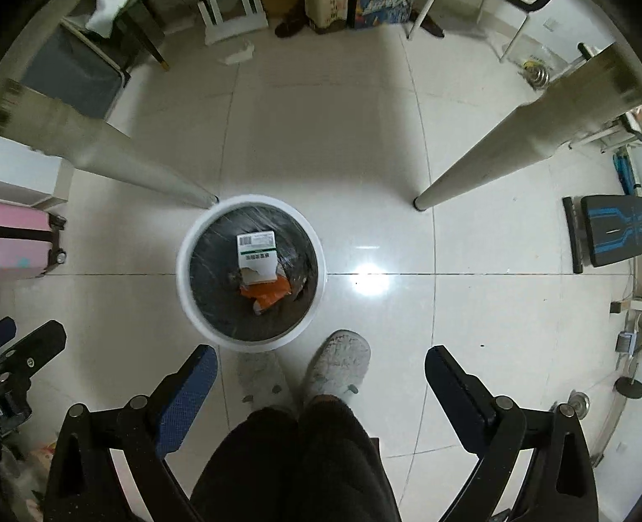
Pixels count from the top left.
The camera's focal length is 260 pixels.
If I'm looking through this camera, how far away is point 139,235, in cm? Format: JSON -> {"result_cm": 63.6}
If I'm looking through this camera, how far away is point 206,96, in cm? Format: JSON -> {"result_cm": 66.2}
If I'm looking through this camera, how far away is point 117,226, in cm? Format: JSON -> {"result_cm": 63.7}
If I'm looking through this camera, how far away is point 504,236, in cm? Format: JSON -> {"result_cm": 63.8}
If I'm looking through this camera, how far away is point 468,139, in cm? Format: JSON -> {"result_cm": 65.5}
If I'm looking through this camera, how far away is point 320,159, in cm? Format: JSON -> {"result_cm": 64.9}
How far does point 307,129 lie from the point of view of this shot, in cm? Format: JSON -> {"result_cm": 65.4}
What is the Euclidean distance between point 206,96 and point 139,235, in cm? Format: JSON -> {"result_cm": 49.6}
